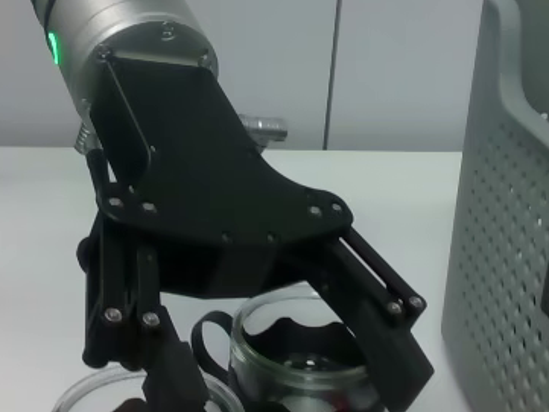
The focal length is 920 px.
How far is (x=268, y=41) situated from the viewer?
0.73 metres

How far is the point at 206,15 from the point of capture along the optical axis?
2.363ft

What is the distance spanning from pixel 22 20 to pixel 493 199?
441mm

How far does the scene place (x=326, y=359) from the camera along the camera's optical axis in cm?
43.5

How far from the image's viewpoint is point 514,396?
0.39m

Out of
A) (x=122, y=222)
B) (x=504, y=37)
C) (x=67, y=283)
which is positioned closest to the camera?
(x=122, y=222)

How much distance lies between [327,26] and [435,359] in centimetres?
33.5

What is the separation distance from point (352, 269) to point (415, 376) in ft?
0.13

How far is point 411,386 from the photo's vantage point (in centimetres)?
28.5

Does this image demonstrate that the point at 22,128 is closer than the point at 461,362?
No

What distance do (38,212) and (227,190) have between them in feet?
1.13

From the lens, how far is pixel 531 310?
37.4cm

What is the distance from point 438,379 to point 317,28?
35.1 cm

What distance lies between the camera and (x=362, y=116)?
77.1 cm

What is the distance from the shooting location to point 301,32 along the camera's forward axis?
0.73 m

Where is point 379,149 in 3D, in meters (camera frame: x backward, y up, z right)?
(-0.786, 0.048, 0.090)

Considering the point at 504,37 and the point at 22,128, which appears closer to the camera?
the point at 504,37

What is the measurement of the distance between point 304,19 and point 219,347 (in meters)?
0.33

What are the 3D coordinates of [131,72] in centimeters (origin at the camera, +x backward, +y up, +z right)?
(-34.0, 5.0, -5.3)

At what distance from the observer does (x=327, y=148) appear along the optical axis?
78.2 cm

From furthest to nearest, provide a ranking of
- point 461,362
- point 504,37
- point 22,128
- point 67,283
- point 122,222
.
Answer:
point 22,128, point 67,283, point 461,362, point 504,37, point 122,222

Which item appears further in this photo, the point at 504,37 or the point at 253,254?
the point at 504,37

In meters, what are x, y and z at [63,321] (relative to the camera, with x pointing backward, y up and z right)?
(-0.501, -0.062, -0.114)
